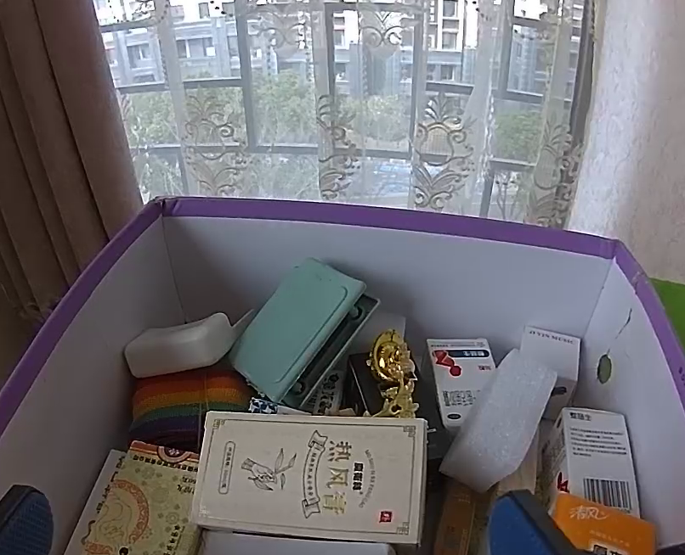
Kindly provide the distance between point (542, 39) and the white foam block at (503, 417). 0.634 m.
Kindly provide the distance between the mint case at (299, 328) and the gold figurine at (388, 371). 0.055 m.
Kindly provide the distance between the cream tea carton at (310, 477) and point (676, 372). 0.178 m.
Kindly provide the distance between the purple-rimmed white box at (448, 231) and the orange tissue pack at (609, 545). 0.188 m.
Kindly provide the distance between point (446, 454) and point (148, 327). 0.199 m.
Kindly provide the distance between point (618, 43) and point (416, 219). 0.719 m.
